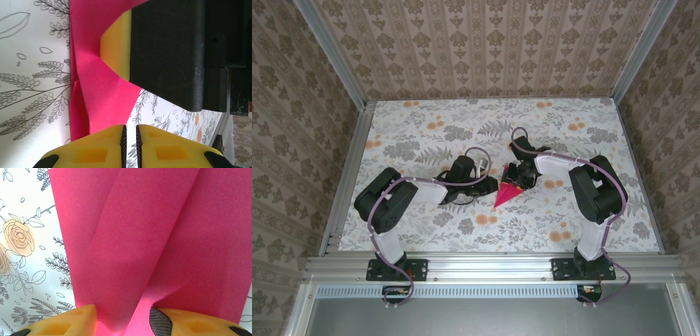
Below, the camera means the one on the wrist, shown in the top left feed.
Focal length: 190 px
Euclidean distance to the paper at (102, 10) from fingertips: 8.4 cm
